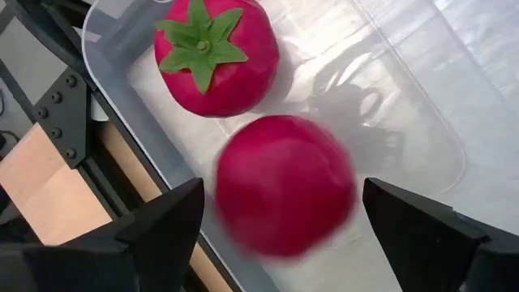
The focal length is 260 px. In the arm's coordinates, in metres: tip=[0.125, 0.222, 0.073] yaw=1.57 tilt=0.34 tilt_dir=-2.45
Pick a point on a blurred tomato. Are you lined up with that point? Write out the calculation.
Blurred tomato: at (283, 186)
Going straight down, the gripper lands at: (289, 188)
Offset right in the picture ≈ -0.003 m
Offset up in the picture ≈ 0.001 m
Picture right, in the arm's axes = (cos(yaw), sin(yaw)) = (cos(1.57), sin(1.57)) = (0.001, 1.000)
Picture up, in the arm's axes = (-sin(yaw), cos(yaw)) = (-1.000, 0.001)
Move = offset right × picture right + offset up × picture up = -0.003 × (0.001, 1.000) + 0.001 × (-1.000, 0.001) = (-0.001, -0.003) m
New position = tip + move = (0.125, 0.222) + (-0.001, -0.003) = (0.124, 0.219) m
Length of the move = √((-0.001)² + (-0.003)²) = 0.003 m
Lined up (within 0.02 m)? 0.003 < 0.02, so yes
